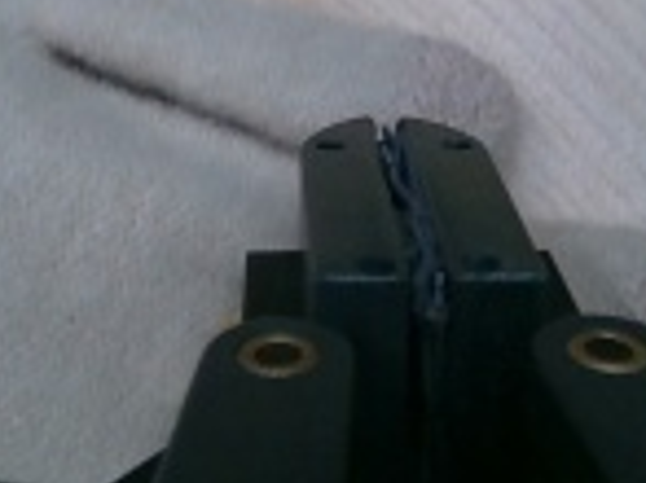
| more distant: the spot at pixel (208, 256) or the spot at pixel (402, 6) | The spot at pixel (402, 6). |
| nearest pick (the spot at pixel (10, 107), the spot at pixel (599, 327)) | The spot at pixel (599, 327). |
| farther target (the spot at pixel (125, 28), the spot at pixel (446, 335)) | The spot at pixel (125, 28). |
| camera depth of the spot at pixel (388, 173) | 10 cm. |
| the spot at pixel (10, 107) → the spot at pixel (599, 327) length | 6 cm. |
